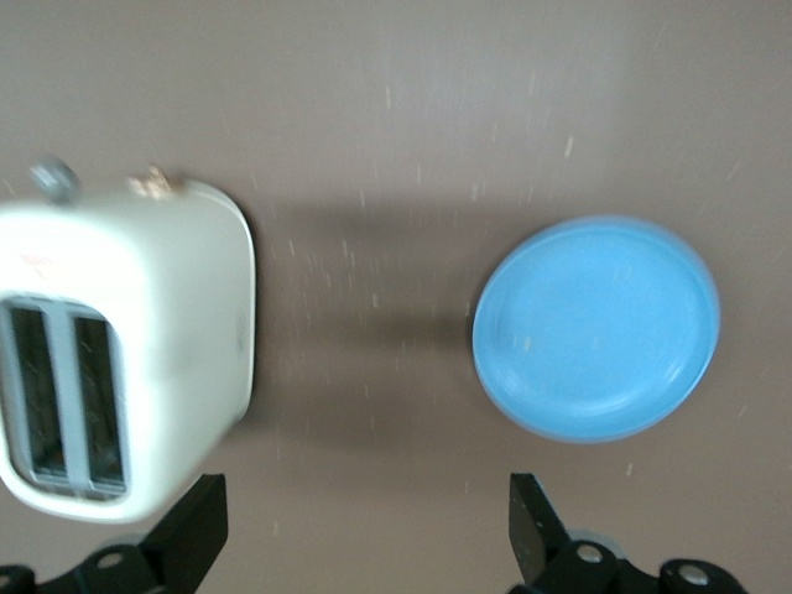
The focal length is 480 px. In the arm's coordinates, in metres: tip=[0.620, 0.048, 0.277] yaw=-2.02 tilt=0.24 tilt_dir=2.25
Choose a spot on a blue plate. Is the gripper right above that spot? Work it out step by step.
Blue plate: at (598, 316)
Where the gripper would land: (419, 278)
Error right in the image ≈ 0.157 m
Error up in the image ≈ -0.032 m
Image right, in the arm's axes = (cos(yaw), sin(yaw)) = (cos(-2.02), sin(-2.02)) = (-0.434, -0.901)
Image up, in the arm's axes = (-sin(yaw), cos(yaw)) = (0.901, -0.434)
Move = error right × image right + error up × image up = 0.157 × (-0.434, -0.901) + (-0.032) × (0.901, -0.434) = (-0.097, -0.128) m
New position = tip + move = (0.620, 0.048) + (-0.097, -0.128) = (0.523, -0.080) m
Length of the move = √((-0.097)² + (-0.128)²) = 0.161 m
Lined up (within 0.02 m)? 0.161 ≥ 0.02, so no
